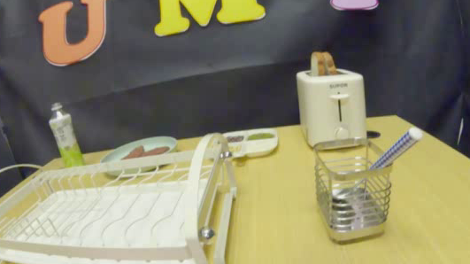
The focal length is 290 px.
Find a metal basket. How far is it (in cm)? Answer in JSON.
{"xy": [354, 188], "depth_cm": 29.8}
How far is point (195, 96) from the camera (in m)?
0.79
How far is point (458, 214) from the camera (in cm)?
31.7
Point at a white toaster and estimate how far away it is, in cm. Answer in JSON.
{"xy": [330, 95], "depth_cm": 51.5}
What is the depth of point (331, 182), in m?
0.29
